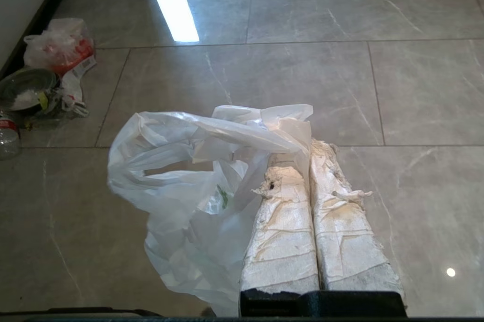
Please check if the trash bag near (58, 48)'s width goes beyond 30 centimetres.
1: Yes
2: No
2: No
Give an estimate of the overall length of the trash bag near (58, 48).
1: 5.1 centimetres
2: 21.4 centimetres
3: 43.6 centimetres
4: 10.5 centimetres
2: 21.4 centimetres
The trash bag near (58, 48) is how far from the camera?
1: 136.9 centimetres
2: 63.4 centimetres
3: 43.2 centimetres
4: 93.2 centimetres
4: 93.2 centimetres
